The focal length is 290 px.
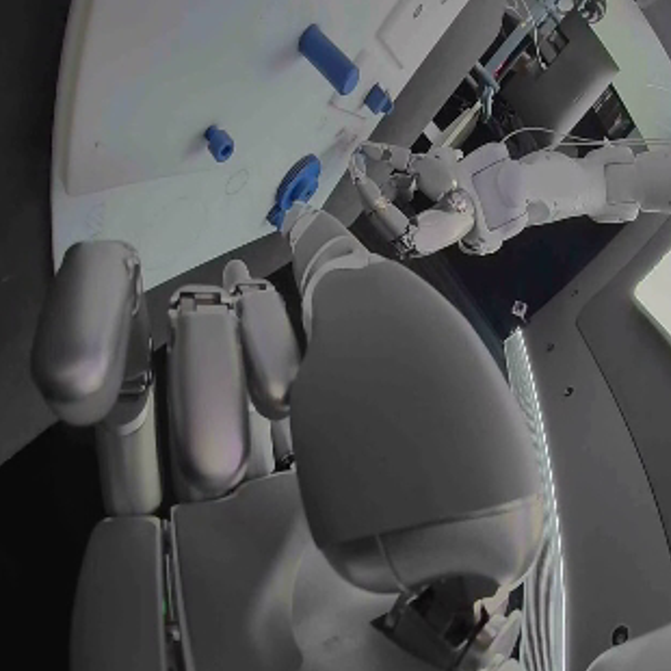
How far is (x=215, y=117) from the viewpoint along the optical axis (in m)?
0.126

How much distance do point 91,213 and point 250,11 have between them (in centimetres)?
11.1

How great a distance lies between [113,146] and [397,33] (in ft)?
0.812

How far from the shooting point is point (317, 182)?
308 mm

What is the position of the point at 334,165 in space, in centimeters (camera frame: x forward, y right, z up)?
(35.5, 0.0, 17.8)

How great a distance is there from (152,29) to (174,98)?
0.031 metres

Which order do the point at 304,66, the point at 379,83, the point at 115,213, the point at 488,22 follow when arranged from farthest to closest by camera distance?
1. the point at 488,22
2. the point at 379,83
3. the point at 304,66
4. the point at 115,213

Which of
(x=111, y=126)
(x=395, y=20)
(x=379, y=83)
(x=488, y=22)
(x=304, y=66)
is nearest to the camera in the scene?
(x=111, y=126)

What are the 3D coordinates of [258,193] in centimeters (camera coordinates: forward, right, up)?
(24.7, -7.0, 10.4)

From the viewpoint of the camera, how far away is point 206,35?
8.6 cm

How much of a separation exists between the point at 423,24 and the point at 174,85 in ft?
0.886

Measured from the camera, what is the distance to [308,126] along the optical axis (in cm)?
22.8

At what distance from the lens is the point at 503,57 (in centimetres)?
96.6

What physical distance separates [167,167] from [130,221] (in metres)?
0.042

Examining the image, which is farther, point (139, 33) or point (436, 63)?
point (436, 63)

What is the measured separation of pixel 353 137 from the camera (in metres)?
0.333

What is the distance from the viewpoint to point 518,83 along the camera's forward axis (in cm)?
110.5

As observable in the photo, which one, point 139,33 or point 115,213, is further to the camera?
point 115,213

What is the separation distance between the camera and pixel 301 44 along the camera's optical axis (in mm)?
128

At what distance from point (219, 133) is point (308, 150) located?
159mm

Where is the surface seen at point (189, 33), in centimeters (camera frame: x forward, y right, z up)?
(7.8, -5.6, 9.3)

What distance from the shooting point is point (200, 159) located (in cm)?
14.0

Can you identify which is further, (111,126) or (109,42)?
(111,126)
